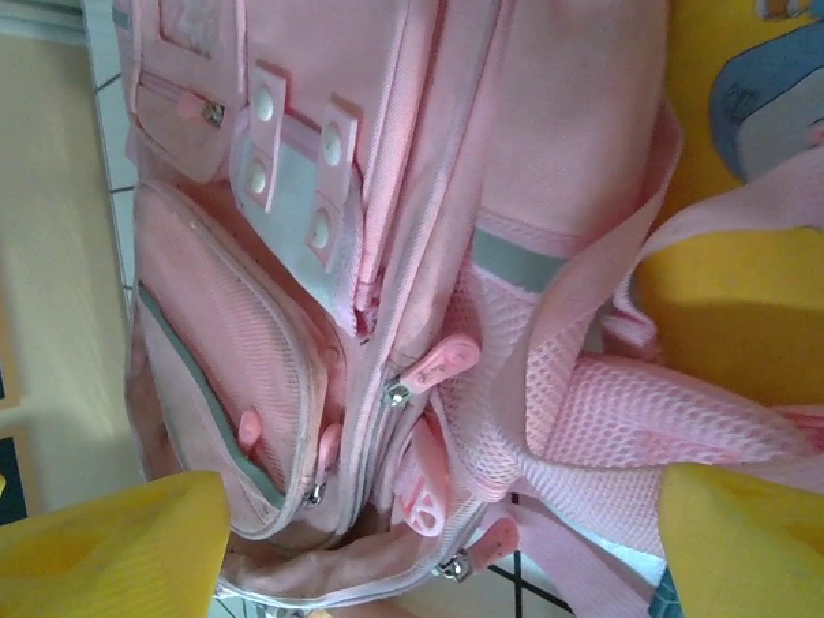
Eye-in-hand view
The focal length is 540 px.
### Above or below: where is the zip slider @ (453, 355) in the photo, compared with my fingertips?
Above

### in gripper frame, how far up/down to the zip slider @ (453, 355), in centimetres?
Down: 2.3 centimetres

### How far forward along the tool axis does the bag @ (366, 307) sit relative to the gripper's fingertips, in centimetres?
10.2 centimetres

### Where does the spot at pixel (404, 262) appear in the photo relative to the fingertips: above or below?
Above

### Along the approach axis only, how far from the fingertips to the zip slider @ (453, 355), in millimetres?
81 millimetres

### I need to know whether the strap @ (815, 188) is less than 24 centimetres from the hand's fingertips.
Yes

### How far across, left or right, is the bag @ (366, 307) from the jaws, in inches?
Left: 1.0 inches

